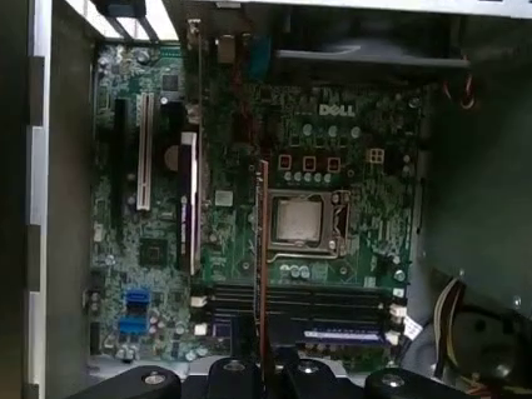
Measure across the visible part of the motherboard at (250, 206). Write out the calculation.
True size ≈ 24.5 cm
Edge pixels: (92, 201), (412, 212)
Apparent size = √((412 - 92)² + (212 - 201)²) = 320 px
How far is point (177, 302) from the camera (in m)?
0.386
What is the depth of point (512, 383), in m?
0.376
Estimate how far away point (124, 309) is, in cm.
38.7
